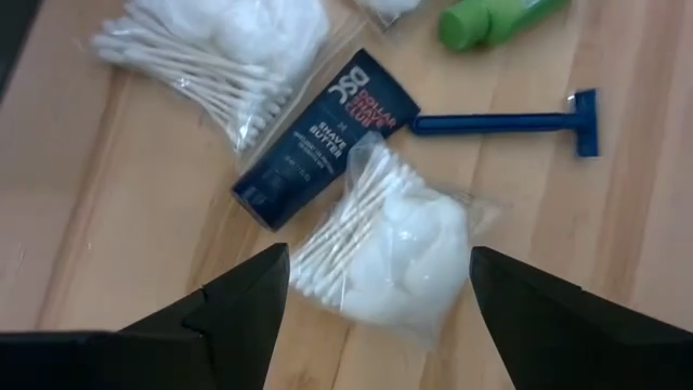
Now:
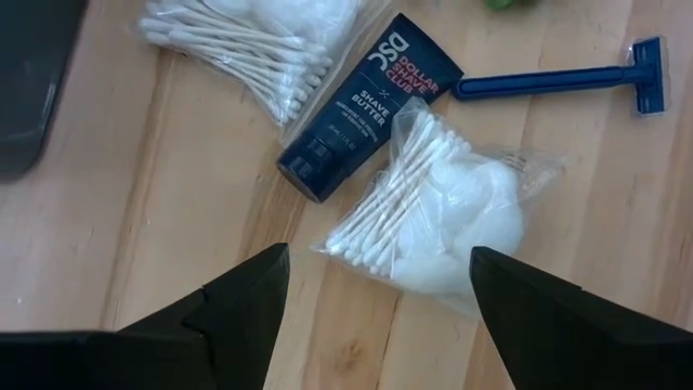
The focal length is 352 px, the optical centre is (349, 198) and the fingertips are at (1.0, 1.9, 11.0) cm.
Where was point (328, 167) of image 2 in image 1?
[282, 197]
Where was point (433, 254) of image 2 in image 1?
[384, 286]
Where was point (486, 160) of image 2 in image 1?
[438, 196]
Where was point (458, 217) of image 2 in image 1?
[408, 251]
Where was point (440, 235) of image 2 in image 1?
[390, 269]
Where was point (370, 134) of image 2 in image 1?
[326, 166]
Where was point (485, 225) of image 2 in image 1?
[434, 261]
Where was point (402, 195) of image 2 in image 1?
[354, 228]
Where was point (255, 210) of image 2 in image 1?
[206, 238]
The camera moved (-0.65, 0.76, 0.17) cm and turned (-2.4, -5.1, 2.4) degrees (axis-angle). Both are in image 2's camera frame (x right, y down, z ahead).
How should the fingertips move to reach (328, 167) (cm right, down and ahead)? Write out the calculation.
Same point in image 1: (282, 197)
Lens distortion: small
Without the rotation = (282, 197) rotated by (2.4, 5.1, -2.4) degrees = (314, 184)
Shift in y = 184 − 167 = 17 px
Pixels from centre = 184 − 198 = -14 px
Depth = (focal length × move down − pixels from centre × move ahead) / shift = (352 × 0.76 − (-14) × 0.17) / 17 = (267.52 − (-2.38)) / 17 = 269.9 / 17 = 15.9 cm
Right of the camera = (x − centre x) × depth / focal length = (328 − 349) × 15.9 / 352 = -0.9 cm
Down from the camera = (y − centre y) × depth / focal length = (167 − 198) × 15.9 / 352 = -1.4 cm
Offset = (right, down, depth) − fingertips = (-0.9, -1.4, 15.9) − (1.0, 1.9, 11.0) = (-1.9, -3.3, 4.9) cm
Between the fingers? no
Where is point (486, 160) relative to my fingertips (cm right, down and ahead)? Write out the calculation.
Same point in image 1: (438, 196)
Lens distortion: small
Without the rotation = (438, 196) rotated by (2.4, 5.1, -2.4) degrees = (472, 176)
Shift in y = 176 − 160 = 16 px
Pixels from centre = 176 − 198 = -22 px
Depth = (focal length × move down − pixels from centre × move ahead) / shift = (352 × 0.76 − (-22) × 0.17) / 16 = (267.52 − (-3.74)) / 16 = 271.26 / 16 = 17.0 cm
Right of the camera = (x − centre x) × depth / focal length = (486 − 349) × 17.0 / 352 = 6.6 cm
Down from the camera = (y − centre y) × depth / focal length = (160 − 198) × 17.0 / 352 = -1.8 cm
Offset = (right, down, depth) − fingertips = (6.6, -1.8, 17.0) − (1.0, 1.9, 11.0) = (5.6, -3.7, 6.0) cm
Between the fingers? no
